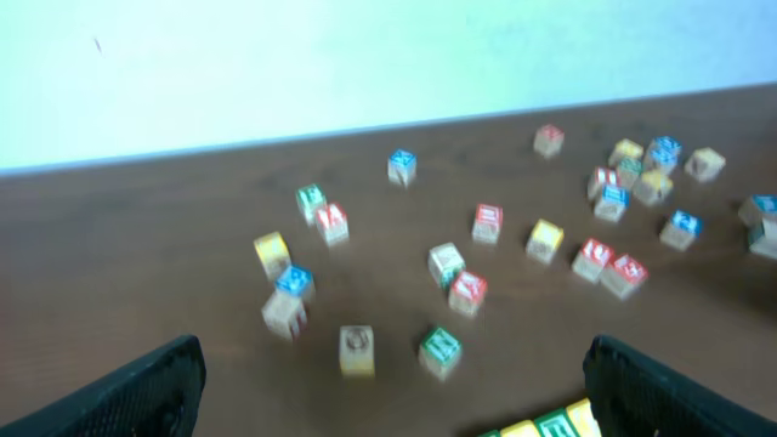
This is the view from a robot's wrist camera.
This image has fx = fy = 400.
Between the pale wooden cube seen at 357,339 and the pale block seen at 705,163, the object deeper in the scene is the pale block.
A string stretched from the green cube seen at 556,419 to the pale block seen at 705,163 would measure 46.2 centimeters.
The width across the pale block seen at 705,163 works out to 4.6 centimeters.
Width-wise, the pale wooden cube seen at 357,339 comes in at 3.1 centimeters.
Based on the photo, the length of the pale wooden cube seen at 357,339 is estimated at 4.6 centimeters.
